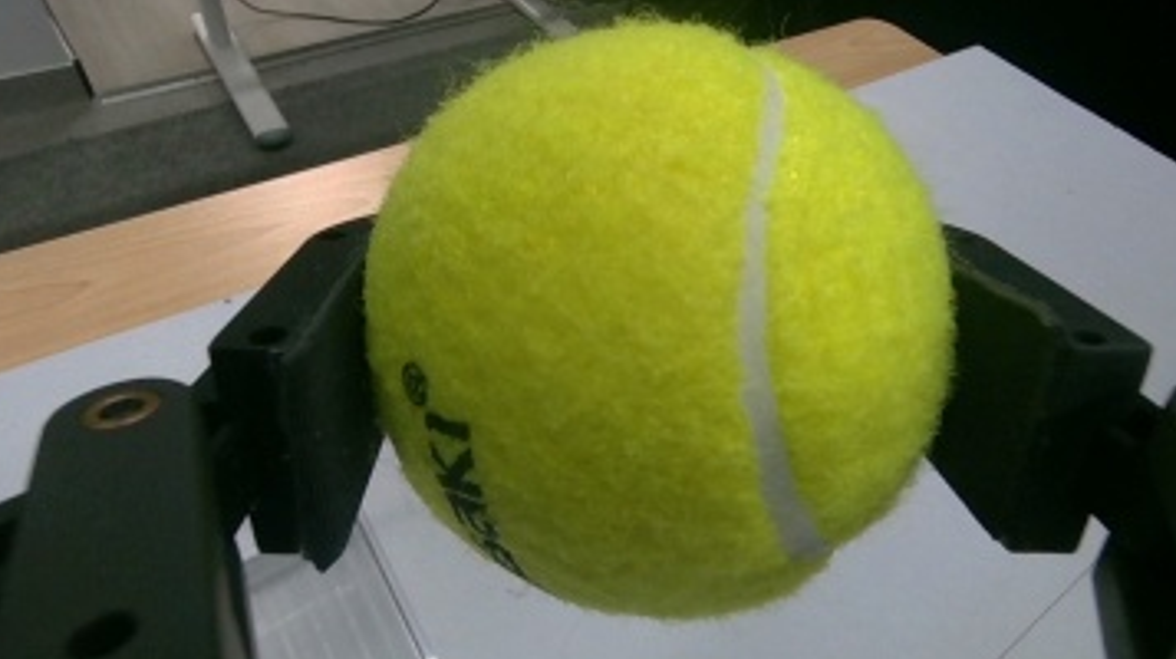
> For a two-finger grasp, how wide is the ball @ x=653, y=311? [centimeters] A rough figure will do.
5 cm
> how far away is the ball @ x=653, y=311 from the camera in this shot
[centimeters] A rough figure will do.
5 cm
